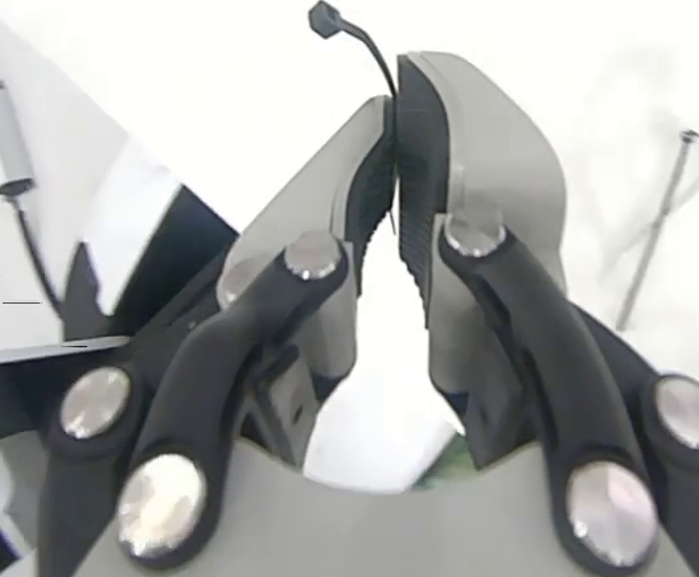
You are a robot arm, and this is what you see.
(1) From this vantage point, how far off is point (42, 173), in inches?
Solution: 57.7 inches
(2) From this vantage point, how far off is point (615, 31), in inches?
Solution: 9.4 inches
(3) From this vantage point, how far off is point (649, 178), in inches?
Solution: 10.2 inches
(4) From this vantage point, how far off is point (475, 556), in inches?
Solution: 2.6 inches
(5) From this vantage point, how far off is point (695, 45), in inches?
Solution: 8.9 inches
(6) From this vantage point, how far off is point (543, 172), in inches?
Solution: 3.7 inches
(7) distance from camera to point (111, 9), in inches?
Solution: 14.6 inches
(8) Checking: how far is point (649, 178) from point (615, 31), in inches?
Solution: 2.7 inches
